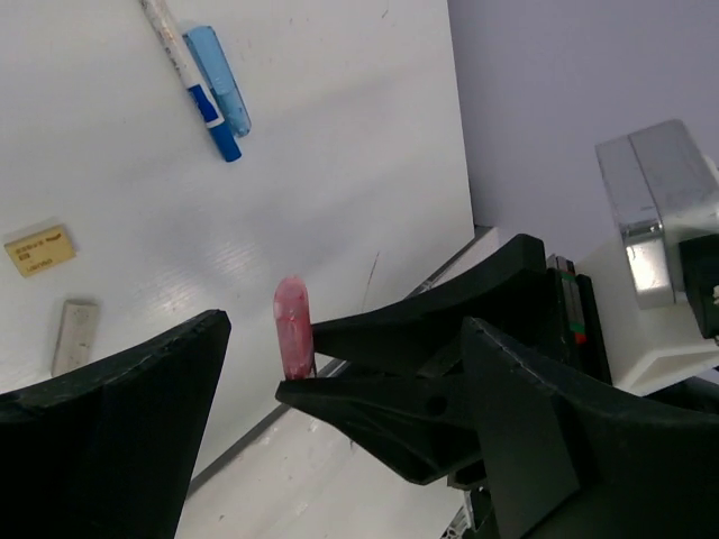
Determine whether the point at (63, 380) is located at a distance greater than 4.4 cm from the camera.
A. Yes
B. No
A.
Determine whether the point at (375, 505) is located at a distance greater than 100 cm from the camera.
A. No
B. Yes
A.
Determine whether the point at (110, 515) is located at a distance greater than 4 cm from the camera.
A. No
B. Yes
B.
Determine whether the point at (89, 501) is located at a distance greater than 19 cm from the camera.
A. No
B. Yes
A.
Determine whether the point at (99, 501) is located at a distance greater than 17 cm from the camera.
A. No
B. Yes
A.
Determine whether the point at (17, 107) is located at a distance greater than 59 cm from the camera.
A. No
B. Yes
A.
